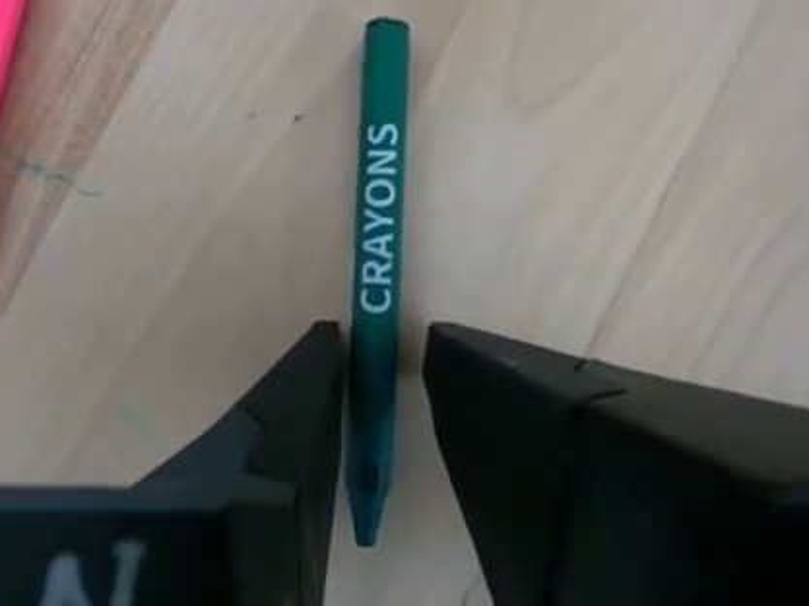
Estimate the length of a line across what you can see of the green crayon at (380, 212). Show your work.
True size ≈ 8.3 cm
Edges: (365, 547), (389, 19)
Size in pixels = sqrt((389 - 365)^2 + (547 - 19)^2) = 529 px
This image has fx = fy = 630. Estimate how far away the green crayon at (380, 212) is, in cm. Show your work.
Depth = focal length * true size / size in pixels = 630 * 8.3 / 529 = 9.9 cm
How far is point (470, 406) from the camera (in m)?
0.08
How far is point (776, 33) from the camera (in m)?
0.10
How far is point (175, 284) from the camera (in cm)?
10.4
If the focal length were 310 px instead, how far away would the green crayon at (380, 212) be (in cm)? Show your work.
Depth = focal length * true size / size in pixels = 310 * 8.3 / 529 = 4.9 cm
